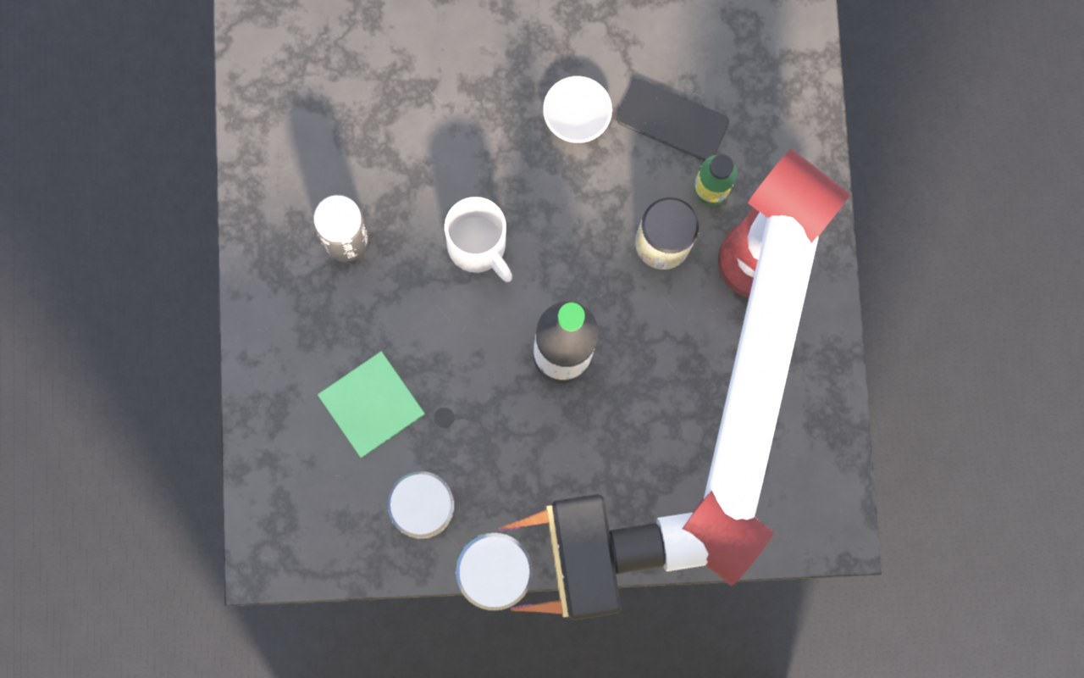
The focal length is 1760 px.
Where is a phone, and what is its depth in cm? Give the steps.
Location: (672, 119)
Endpoints: (624, 99), (721, 141)
Size in the image = √((721 − 624)² + (141 − 99)²) = 106 px
True size ≈ 14.3 cm
Distance from the camera = focal length × true size / size in the image = 1760 × 14.3 / 106 = 237.4 cm
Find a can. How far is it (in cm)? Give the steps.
Location: (494, 571)
Endpoints: (494, 532), (494, 609)
Size in the image = 609 − 532 = 77 px
True size ≈ 8.5 cm
Distance from the camera = focal length × true size / size in the image = 1760 × 8.5 / 77 = 194.3 cm
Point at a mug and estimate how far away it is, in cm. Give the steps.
Location: (477, 236)
Endpoints: (471, 197), (480, 271)
Size in the image = √((480 − 471)² + (271 − 197)²) = 75 px
True size ≈ 9.7 cm
Distance from the camera = focal length × true size / size in the image = 1760 × 9.7 / 75 = 227.6 cm
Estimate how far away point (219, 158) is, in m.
2.364
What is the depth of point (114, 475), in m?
3.225
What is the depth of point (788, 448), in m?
2.321
